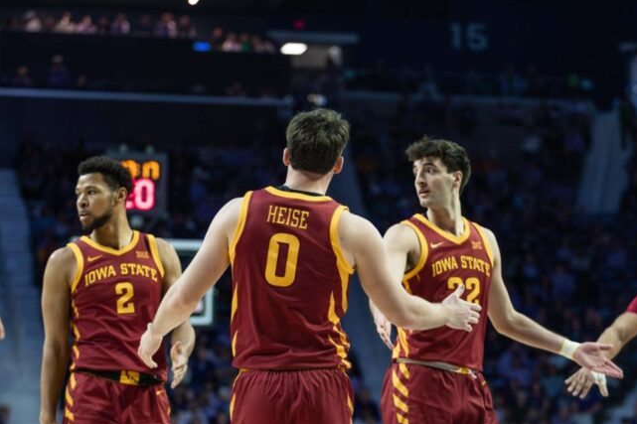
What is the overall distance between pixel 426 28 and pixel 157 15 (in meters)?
7.65

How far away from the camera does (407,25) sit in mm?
35335

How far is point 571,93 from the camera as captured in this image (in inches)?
1265

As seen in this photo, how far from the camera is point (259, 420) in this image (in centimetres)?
570

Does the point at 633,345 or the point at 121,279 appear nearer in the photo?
the point at 121,279

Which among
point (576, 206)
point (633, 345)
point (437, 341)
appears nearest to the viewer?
point (437, 341)

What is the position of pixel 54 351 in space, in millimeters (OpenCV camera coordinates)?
(-1525, 802, 7271)

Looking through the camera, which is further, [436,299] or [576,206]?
[576,206]

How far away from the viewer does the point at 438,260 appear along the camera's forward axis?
734cm

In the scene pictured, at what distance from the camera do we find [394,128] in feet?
95.1

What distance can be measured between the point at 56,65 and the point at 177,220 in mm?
9848

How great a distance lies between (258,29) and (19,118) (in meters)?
7.49

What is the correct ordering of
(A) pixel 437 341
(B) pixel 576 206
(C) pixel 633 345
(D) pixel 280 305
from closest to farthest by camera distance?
(D) pixel 280 305 < (A) pixel 437 341 < (C) pixel 633 345 < (B) pixel 576 206

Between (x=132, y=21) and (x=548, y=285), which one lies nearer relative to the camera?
(x=548, y=285)

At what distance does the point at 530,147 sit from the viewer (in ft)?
97.5

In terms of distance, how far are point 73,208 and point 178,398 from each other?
6.00m

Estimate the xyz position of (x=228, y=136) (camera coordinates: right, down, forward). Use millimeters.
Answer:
(-2167, -1810, 30228)

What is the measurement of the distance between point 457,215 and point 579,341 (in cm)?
1448

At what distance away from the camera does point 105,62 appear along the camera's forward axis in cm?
3230

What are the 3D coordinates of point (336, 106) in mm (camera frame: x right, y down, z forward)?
(420, -2472, 29605)

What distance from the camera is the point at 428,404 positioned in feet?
23.5

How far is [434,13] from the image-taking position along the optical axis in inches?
1405

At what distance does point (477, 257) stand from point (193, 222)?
15.7 metres
